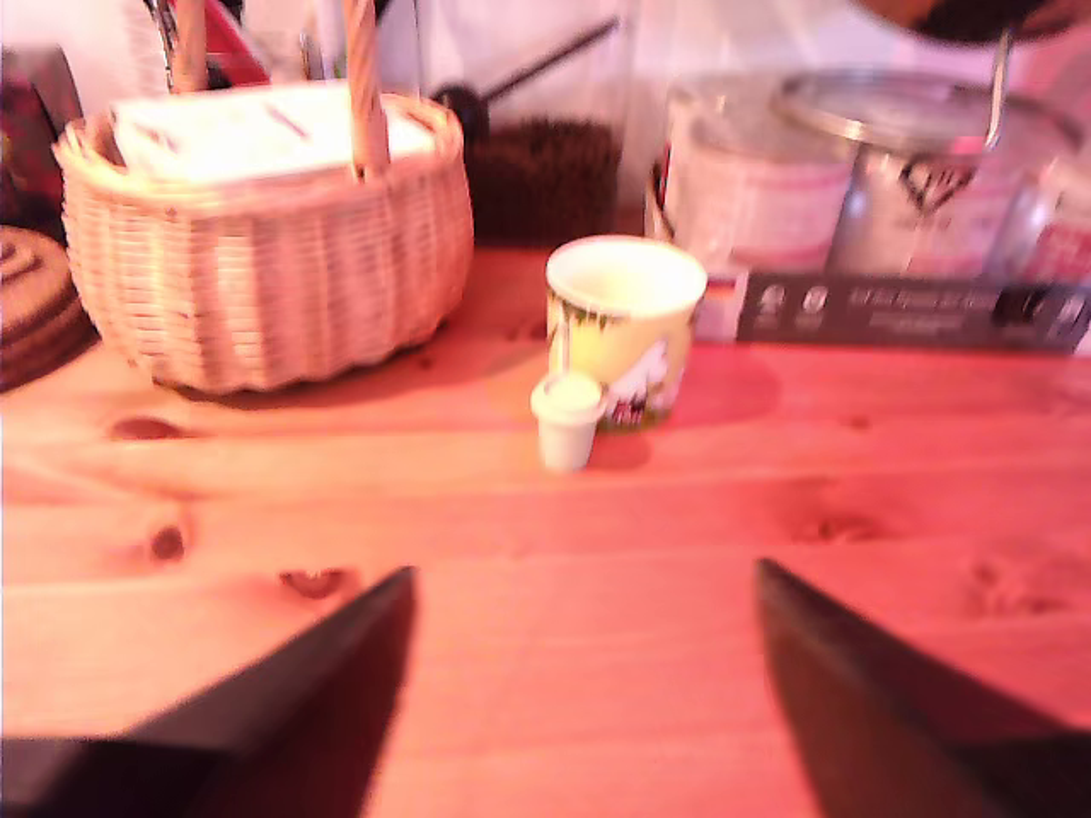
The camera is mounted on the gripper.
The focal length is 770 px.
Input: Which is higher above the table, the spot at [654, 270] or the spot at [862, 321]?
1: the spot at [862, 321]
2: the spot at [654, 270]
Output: 2
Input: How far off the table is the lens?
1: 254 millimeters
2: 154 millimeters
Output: 1
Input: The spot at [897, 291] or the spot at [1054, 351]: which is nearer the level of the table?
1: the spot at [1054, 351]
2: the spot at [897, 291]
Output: 1
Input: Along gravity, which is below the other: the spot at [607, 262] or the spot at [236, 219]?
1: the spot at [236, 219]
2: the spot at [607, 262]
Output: 2
